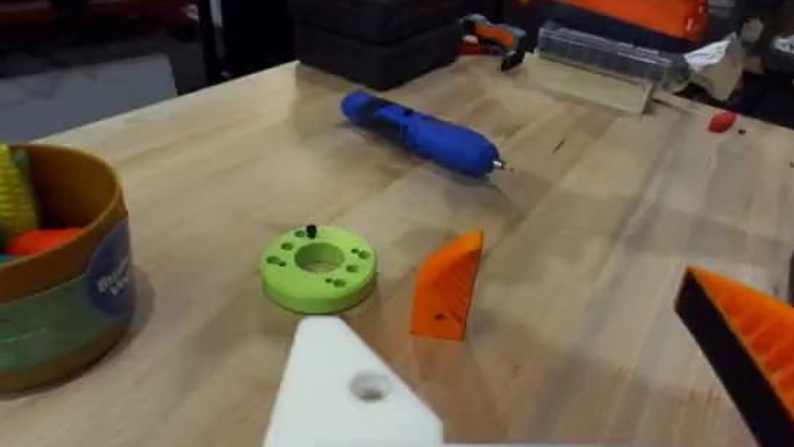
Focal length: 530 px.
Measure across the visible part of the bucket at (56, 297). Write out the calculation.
True size ≈ 14.9 cm
Edges: (55, 146), (55, 380)
Apparent size = 380 − 146 = 234 px
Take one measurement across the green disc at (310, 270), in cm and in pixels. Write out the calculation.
True size ≈ 8.4 cm
Edges: (261, 270), (375, 270)
Apparent size = 375 − 261 = 114 px
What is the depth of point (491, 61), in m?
0.92
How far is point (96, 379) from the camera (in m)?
0.33
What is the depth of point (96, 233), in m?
0.29
